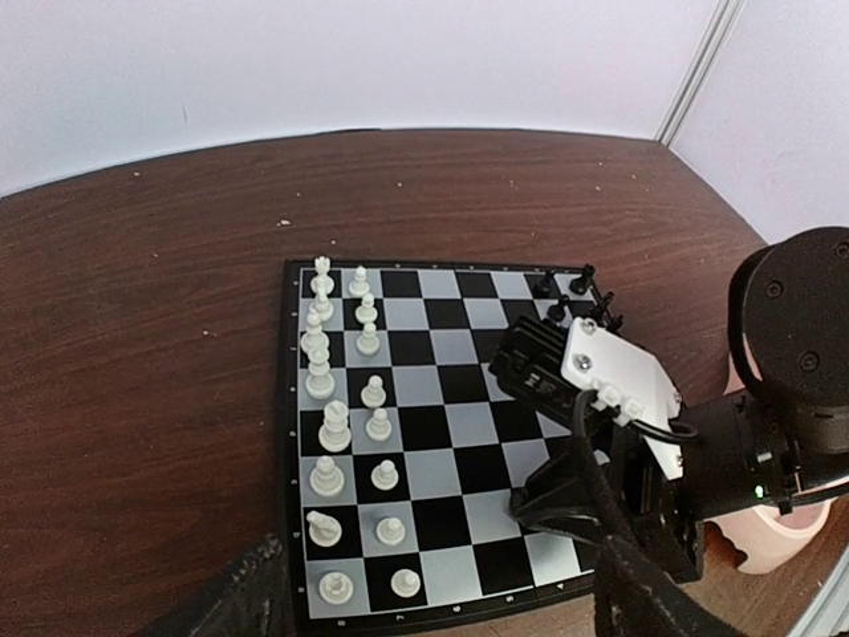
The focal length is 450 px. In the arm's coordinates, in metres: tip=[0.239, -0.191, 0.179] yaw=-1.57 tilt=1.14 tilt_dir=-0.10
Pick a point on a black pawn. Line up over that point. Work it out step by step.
Black pawn: at (579, 285)
Going straight down, the gripper lands at: (383, 610)
Error right in the picture: about 0.156 m
Error up in the picture: about 0.267 m
Picture right, in the arm's axes = (cos(yaw), sin(yaw)) = (cos(-1.57), sin(-1.57)) = (0.001, -1.000)
Picture up, in the arm's axes = (-sin(yaw), cos(yaw)) = (1.000, 0.001)
Move = error right * picture right + error up * picture up = 0.156 * (0.001, -1.000) + 0.267 * (1.000, 0.001) = (0.267, -0.156) m
Goal = tip + move = (0.239, -0.191) + (0.267, -0.156) = (0.506, -0.347) m
Length of the move = sqrt(0.267^2 + (-0.156)^2) = 0.309 m
Lined up before the move (within 0.02 m)? 0.309 >= 0.02, so no
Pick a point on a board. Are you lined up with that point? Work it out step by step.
Board: at (464, 445)
Going straight down, the gripper lands at: (383, 610)
Error right in the picture: about 0.046 m
Error up in the picture: about 0.106 m
Picture right, in the arm's axes = (cos(yaw), sin(yaw)) = (cos(-1.57), sin(-1.57)) = (0.001, -1.000)
Picture up, in the arm's axes = (-sin(yaw), cos(yaw)) = (1.000, 0.001)
Move = error right * picture right + error up * picture up = 0.046 * (0.001, -1.000) + 0.106 * (1.000, 0.001) = (0.106, -0.046) m
Goal = tip + move = (0.239, -0.191) + (0.106, -0.046) = (0.345, -0.237) m
Length of the move = sqrt(0.106^2 + (-0.046)^2) = 0.116 m
Lined up (within 0.02 m)? 0.116 >= 0.02, so no
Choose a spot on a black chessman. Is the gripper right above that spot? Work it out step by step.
Black chessman: at (559, 305)
Going straight down, the gripper lands at: (383, 610)
Error right in the picture: about 0.129 m
Error up in the picture: about 0.235 m
Picture right, in the arm's axes = (cos(yaw), sin(yaw)) = (cos(-1.57), sin(-1.57)) = (0.001, -1.000)
Picture up, in the arm's axes = (-sin(yaw), cos(yaw)) = (1.000, 0.001)
Move = error right * picture right + error up * picture up = 0.129 * (0.001, -1.000) + 0.235 * (1.000, 0.001) = (0.235, -0.129) m
Goal = tip + move = (0.239, -0.191) + (0.235, -0.129) = (0.474, -0.320) m
Length of the move = sqrt(0.235^2 + (-0.129)^2) = 0.268 m
Lined up (within 0.02 m)? 0.268 >= 0.02, so no
